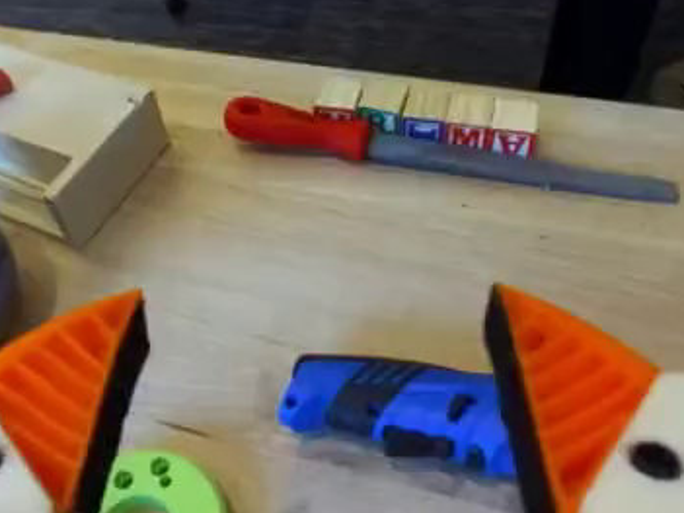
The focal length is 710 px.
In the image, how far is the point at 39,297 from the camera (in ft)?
1.47

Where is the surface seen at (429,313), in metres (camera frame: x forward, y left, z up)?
(0.430, -0.052, -0.034)

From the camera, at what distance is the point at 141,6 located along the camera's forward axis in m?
2.19

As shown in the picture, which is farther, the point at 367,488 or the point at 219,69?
the point at 219,69

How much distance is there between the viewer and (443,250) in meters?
0.46

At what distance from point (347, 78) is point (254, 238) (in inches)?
5.65

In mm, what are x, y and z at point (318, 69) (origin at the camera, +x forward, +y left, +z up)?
(572, 19, 150)

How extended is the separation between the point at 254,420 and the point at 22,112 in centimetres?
27.1

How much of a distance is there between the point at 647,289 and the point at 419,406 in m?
0.17

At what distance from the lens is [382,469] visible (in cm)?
37.3

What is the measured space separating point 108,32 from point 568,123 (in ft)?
6.25

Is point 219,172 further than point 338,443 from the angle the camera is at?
Yes

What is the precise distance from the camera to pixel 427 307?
433mm

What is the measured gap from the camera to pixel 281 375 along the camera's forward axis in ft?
1.34

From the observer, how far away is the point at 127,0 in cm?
220.9

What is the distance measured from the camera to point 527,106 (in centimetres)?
49.0

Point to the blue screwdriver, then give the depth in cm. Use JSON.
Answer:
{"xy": [398, 410], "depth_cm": 35.1}

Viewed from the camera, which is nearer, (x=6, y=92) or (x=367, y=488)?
(x=367, y=488)
